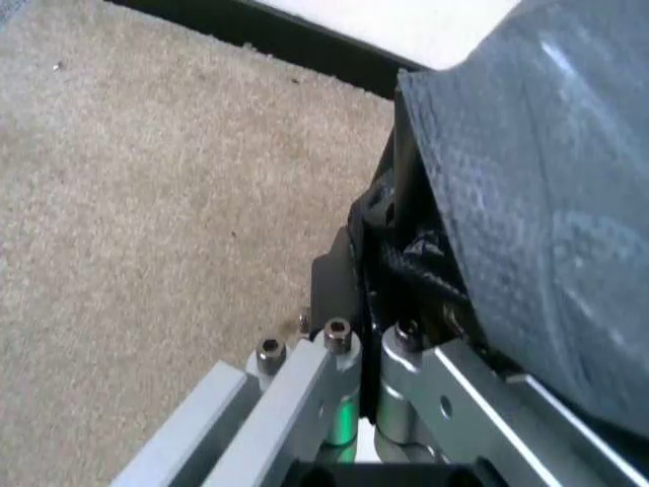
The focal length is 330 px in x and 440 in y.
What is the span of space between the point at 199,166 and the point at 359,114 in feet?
0.715

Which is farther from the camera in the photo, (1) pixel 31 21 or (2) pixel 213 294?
(1) pixel 31 21

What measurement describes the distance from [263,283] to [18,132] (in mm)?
265

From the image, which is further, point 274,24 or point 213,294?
point 274,24

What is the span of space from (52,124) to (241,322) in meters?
0.253

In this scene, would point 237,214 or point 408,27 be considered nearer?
point 237,214

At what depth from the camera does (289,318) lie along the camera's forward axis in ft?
0.985

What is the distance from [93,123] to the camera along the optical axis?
342 mm

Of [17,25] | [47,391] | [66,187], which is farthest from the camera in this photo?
[17,25]

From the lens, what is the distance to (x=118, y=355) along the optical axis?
0.250m

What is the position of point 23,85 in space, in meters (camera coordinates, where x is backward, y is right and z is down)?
(-0.344, -0.313, -0.127)

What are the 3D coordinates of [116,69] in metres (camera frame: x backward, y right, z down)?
(-0.382, -0.240, -0.156)

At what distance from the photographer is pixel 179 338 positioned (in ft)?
0.876

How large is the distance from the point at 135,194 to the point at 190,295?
100mm

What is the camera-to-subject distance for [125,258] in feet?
0.936

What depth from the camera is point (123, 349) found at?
0.831ft

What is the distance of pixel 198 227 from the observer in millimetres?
316

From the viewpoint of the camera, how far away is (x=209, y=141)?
367mm

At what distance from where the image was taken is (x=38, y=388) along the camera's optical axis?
0.229 meters

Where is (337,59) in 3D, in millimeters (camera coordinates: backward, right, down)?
(-450, 22, -193)

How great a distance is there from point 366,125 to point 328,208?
0.127 metres

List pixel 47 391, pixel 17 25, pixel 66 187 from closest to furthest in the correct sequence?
1. pixel 47 391
2. pixel 66 187
3. pixel 17 25

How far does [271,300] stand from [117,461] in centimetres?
14.2
